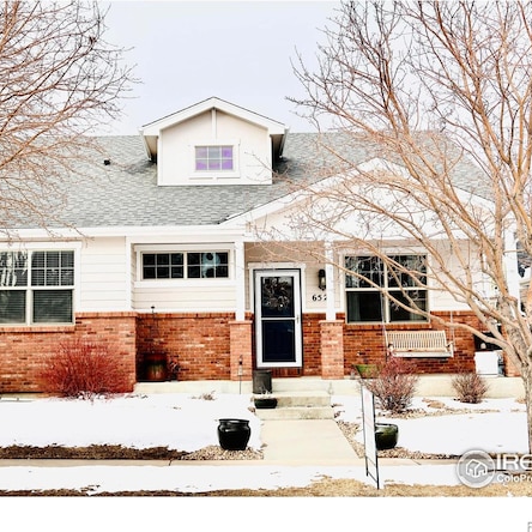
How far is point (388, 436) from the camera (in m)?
9.54
